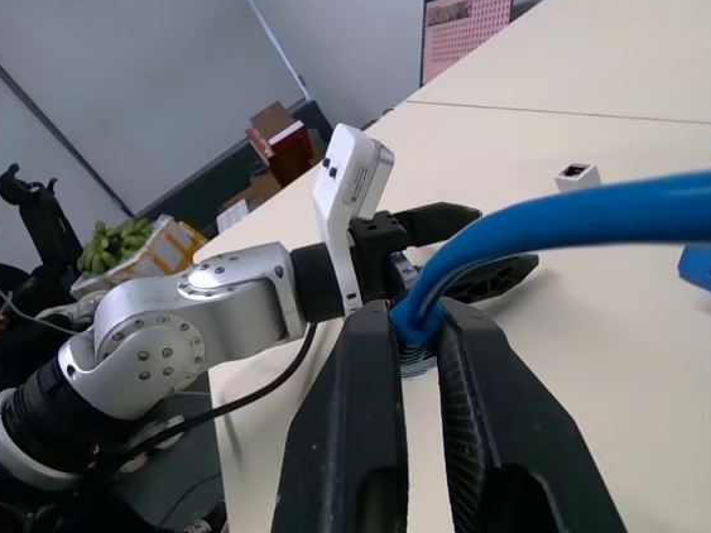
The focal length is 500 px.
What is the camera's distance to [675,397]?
198 mm

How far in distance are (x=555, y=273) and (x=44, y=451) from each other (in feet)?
0.958

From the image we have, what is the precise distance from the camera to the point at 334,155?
26.6 centimetres

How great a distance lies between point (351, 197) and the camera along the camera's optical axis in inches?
10.07

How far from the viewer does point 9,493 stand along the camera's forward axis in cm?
26.0

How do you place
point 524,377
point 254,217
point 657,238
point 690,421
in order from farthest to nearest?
point 254,217
point 690,421
point 524,377
point 657,238

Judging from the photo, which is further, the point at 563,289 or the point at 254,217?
the point at 254,217

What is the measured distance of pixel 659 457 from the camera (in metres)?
0.184

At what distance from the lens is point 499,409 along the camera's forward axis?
65 millimetres

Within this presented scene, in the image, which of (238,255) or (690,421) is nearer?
(690,421)

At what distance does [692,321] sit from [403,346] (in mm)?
191

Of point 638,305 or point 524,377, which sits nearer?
point 524,377

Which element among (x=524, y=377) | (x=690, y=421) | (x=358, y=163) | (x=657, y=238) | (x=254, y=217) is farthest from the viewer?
(x=254, y=217)

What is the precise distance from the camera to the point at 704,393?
19.3 cm

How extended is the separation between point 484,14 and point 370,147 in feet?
2.868

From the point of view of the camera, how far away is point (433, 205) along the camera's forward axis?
1.061ft

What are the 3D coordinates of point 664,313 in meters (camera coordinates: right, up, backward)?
(0.144, -0.022, -0.228)

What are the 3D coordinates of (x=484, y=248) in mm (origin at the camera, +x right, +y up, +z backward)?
(17, 2, -64)

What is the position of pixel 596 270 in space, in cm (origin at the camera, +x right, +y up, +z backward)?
(13.1, -0.2, -26.8)

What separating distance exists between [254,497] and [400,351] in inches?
8.74

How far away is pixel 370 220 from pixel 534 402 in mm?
228

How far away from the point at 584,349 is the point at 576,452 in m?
0.195

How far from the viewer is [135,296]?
25.9cm
